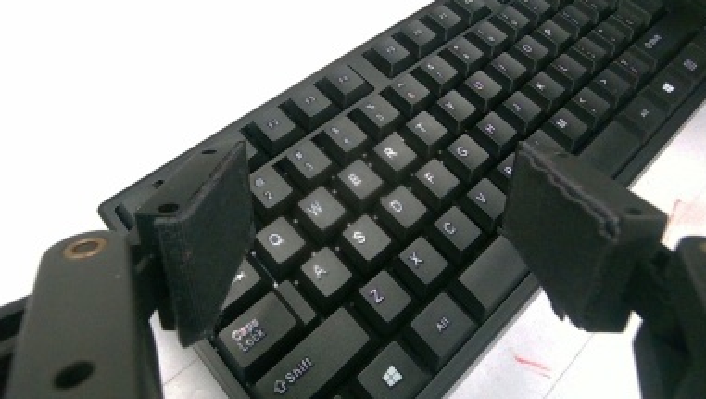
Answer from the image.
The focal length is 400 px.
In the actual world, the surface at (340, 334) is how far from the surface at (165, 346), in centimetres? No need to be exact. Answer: About 6 cm.
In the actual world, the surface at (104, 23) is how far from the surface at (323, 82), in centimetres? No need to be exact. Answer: About 13 cm.
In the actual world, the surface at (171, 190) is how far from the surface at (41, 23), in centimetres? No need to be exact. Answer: About 20 cm.
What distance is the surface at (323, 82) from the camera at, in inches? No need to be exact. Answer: 7 in or so.
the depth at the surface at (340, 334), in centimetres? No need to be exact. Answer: 13 cm from the camera.
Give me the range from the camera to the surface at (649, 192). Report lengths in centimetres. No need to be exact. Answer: Depth: 18 cm.
